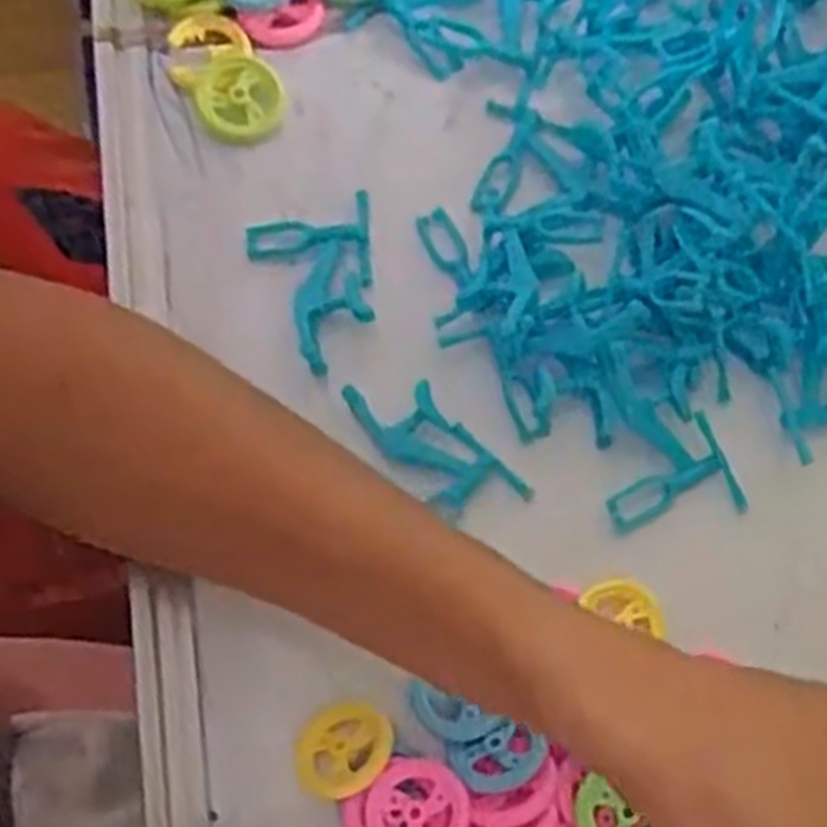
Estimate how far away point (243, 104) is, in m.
0.378
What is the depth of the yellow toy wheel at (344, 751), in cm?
32.3
